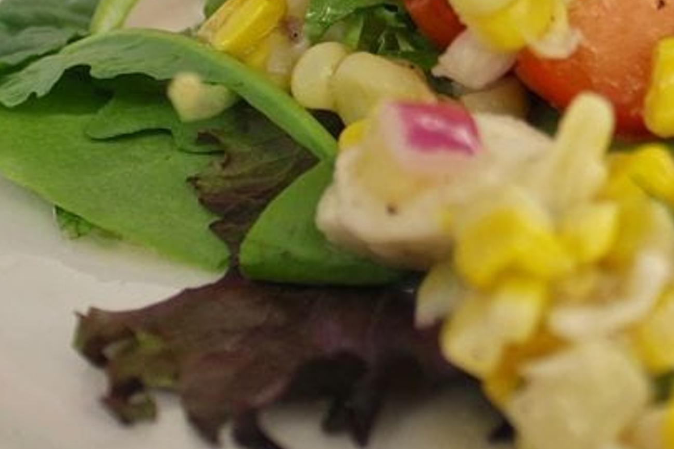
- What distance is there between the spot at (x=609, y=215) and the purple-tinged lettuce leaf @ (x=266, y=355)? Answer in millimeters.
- Around 42mm, point to point.
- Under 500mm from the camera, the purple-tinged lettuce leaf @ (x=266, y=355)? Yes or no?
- yes
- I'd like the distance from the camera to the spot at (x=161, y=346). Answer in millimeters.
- Roughly 253mm.
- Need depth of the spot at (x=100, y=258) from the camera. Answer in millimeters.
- That's 273mm.
